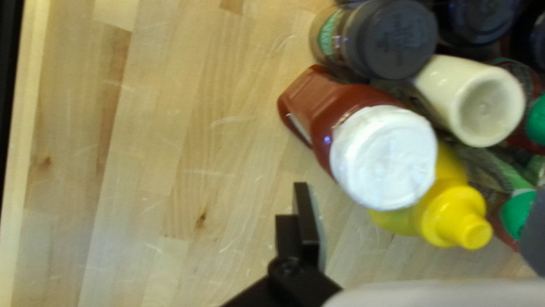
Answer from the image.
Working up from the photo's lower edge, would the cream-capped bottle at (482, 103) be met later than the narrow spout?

yes

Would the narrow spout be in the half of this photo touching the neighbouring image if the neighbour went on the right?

yes

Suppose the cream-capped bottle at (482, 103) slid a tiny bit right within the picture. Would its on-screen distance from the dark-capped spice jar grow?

yes

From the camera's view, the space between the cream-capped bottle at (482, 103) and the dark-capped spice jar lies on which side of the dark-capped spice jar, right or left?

right

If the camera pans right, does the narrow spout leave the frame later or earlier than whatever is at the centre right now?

later

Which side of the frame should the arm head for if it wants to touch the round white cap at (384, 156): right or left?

right

